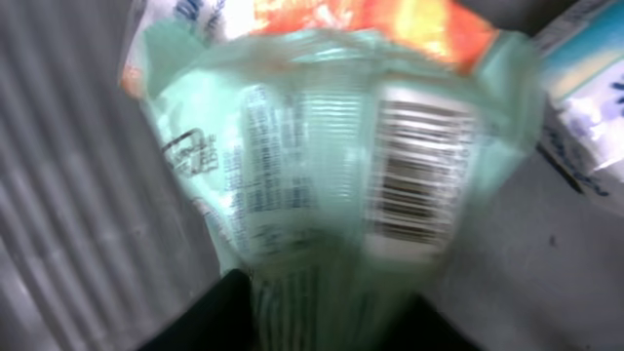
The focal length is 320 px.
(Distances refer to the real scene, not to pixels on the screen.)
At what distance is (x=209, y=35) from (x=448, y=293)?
0.11 m

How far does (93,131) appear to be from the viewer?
0.358 ft

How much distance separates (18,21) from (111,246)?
0.08 m

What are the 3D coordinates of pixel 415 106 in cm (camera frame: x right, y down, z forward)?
(2.1, -1.5, 6.6)

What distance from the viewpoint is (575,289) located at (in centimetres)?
10.4

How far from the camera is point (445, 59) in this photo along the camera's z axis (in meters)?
0.07

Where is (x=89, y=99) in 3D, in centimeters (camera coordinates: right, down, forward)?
(-7.6, -2.6, 10.7)

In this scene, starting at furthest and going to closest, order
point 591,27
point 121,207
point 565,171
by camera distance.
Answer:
point 121,207, point 565,171, point 591,27

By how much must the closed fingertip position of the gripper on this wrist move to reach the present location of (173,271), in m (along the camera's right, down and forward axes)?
(-0.052, 0.002, 0.024)

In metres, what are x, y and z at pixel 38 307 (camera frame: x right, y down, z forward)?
(-0.113, 0.054, 0.129)

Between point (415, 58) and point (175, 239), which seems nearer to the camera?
point (415, 58)

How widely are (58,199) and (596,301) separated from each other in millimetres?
192

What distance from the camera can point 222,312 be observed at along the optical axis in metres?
0.07

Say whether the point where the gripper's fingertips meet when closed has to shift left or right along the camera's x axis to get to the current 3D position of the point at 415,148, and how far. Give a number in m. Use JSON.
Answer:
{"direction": "right", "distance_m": 0.023}

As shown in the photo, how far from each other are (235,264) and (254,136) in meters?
0.03

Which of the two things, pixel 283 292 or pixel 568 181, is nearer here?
pixel 283 292

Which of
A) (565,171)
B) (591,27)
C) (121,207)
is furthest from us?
(121,207)

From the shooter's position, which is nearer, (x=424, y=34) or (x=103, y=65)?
(x=424, y=34)

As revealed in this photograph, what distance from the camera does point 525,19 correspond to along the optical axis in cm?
8.8

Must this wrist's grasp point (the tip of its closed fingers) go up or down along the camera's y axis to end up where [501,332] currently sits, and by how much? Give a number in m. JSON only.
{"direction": "down", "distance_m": 0.021}

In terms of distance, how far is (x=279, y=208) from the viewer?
71 millimetres

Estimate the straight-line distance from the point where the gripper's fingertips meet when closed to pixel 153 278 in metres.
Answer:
0.07

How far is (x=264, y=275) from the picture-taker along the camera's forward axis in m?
0.07

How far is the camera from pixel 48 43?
0.10 m

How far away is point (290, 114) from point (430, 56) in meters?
0.04

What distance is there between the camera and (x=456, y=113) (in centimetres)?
6.7

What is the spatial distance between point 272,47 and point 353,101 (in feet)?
0.09
